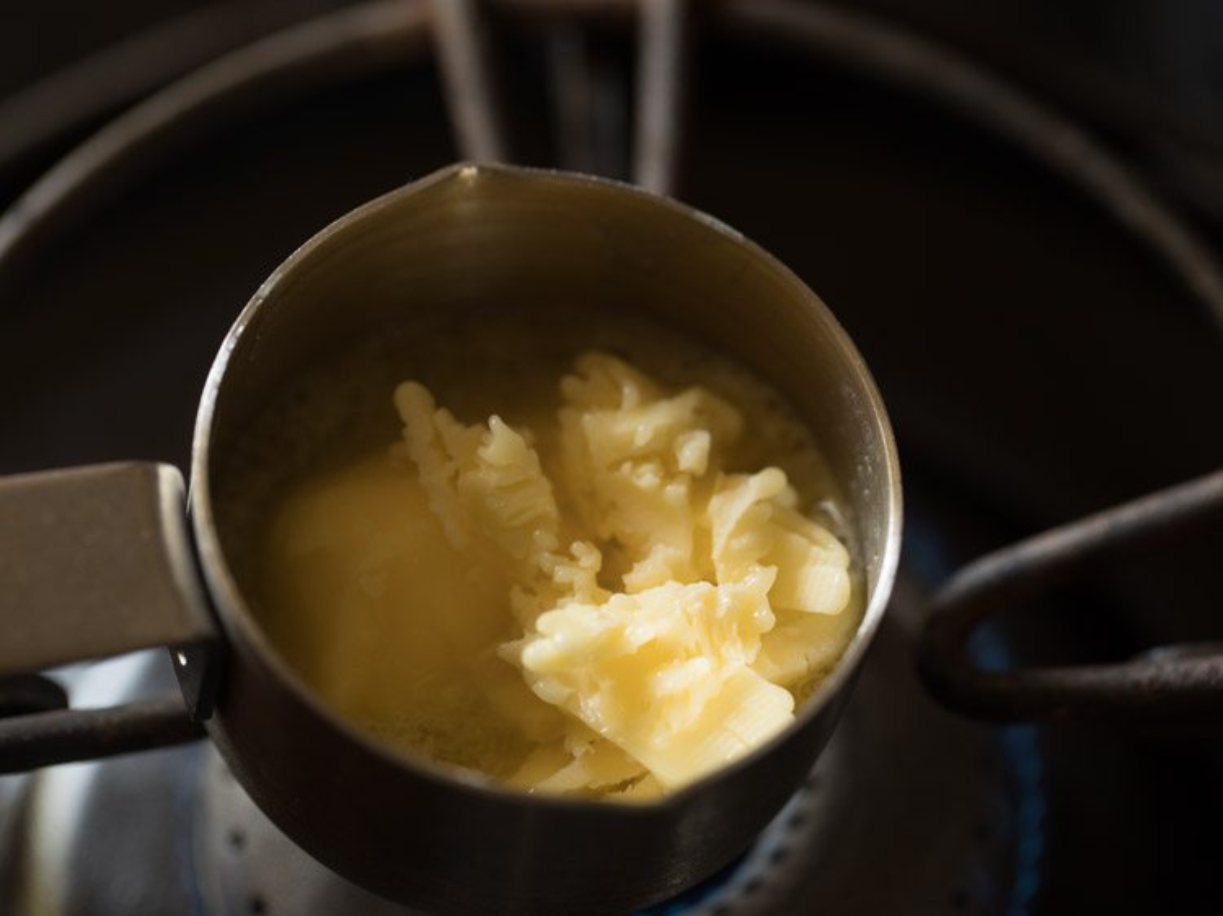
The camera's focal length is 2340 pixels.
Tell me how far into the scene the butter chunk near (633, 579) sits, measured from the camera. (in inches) about 11.3 in
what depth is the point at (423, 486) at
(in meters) about 0.294 m
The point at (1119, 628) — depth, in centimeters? about 37.7 cm
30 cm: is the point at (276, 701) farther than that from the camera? no
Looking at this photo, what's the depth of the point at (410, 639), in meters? about 0.285 m
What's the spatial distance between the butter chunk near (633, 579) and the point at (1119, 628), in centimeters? about 12.0 cm
